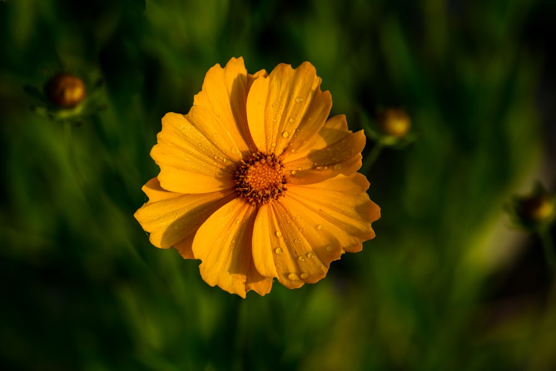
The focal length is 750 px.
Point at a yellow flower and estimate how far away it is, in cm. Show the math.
Pixel: (259, 181)
Endpoints: (229, 61), (286, 286)
Size in the image = sqrt((286 - 229)^2 + (286 - 61)^2) = 232 px
Real size ≈ 4.8 cm
Distance from the camera = focal length * real size / size in the image = 750 * 4.8 / 232 = 15.5 cm
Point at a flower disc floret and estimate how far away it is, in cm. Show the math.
Pixel: (261, 178)
Endpoints: (246, 199), (277, 156)
Size in the image = sqrt((277 - 246)^2 + (199 - 156)^2) = 53 px
Real size ≈ 1.1 cm
Distance from the camera = focal length * real size / size in the image = 750 * 1.1 / 53 = 15.6 cm
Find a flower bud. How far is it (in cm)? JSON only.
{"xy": [65, 90], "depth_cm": 16.3}
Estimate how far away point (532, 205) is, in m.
0.192
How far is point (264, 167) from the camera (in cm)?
16.0
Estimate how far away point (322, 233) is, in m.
0.156
